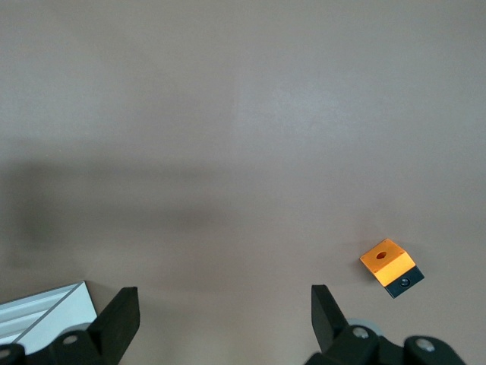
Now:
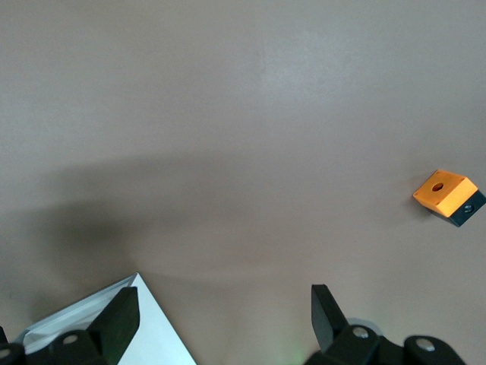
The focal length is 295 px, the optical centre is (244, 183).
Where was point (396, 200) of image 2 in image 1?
[342, 260]
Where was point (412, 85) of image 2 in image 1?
[371, 155]
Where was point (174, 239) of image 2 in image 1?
[125, 255]
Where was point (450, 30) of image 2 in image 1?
[411, 113]
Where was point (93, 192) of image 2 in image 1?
[58, 196]
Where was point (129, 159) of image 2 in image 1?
[98, 172]
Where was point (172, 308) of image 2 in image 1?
hidden
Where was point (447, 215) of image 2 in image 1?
[384, 284]
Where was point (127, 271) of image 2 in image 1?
[70, 279]
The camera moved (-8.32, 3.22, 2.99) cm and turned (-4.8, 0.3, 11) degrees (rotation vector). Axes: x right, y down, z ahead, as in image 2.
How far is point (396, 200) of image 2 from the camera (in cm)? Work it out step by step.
In image 1: (342, 260)
Lens distortion: small
Without the rotation = (342, 260) rotated by (4.8, -0.3, -11) degrees = (349, 215)
Disparity in x = 349 - 396 = -47 px
Pixels from centre = 349 - 244 = 105 px
Depth = (focal length * move right - pixels from centre * move ahead) / disparity = (295 * (-8.32) - 105 * 2.99) / (-47) = (-2454.4 - 313.95) / (-47) = -2768.35 / (-47) = 58.9 cm
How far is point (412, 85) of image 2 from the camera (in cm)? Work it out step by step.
In image 1: (371, 155)
Lens distortion: small
Without the rotation = (371, 155) rotated by (4.8, -0.3, -11) degrees = (361, 106)
Disparity in x = 361 - 412 = -51 px
Pixels from centre = 361 - 244 = 117 px
Depth = (focal length * move right - pixels from centre * move ahead) / disparity = (295 * (-8.32) - 117 * 2.99) / (-51) = (-2454.4 - 349.83) / (-51) = -2804.23 / (-51) = 55.0 cm
